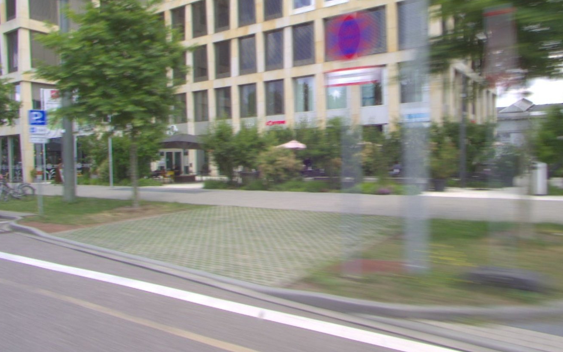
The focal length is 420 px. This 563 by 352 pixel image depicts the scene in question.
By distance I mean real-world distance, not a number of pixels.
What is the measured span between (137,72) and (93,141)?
18.7 m

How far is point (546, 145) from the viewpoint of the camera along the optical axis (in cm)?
1439

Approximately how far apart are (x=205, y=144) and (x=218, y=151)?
3.73ft

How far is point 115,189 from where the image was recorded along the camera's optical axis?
22472mm

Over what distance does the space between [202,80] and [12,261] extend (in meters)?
31.3

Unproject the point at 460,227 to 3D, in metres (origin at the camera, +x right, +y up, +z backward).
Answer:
(3.68, -1.01, -8.32)

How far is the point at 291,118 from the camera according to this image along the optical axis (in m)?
31.6

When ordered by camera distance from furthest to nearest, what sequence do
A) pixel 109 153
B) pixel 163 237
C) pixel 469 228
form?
pixel 109 153
pixel 163 237
pixel 469 228

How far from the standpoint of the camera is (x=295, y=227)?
9750 millimetres

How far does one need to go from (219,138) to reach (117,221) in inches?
361

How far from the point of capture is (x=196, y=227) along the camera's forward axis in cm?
1034

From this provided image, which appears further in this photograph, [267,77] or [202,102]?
[202,102]

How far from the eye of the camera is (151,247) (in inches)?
321

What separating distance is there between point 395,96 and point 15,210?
2057 cm

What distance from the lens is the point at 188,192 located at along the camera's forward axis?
1987cm

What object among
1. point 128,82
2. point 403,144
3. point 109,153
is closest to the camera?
point 128,82

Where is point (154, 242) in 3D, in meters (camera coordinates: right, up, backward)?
(-2.48, -1.26, -8.66)

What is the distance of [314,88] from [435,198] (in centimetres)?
1790

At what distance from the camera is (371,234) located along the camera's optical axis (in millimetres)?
8478

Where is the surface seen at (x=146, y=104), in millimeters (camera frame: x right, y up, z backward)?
(-4266, 2205, -13838)

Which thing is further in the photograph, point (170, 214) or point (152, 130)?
point (152, 130)

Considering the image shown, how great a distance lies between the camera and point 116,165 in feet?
88.1

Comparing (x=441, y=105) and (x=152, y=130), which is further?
(x=441, y=105)
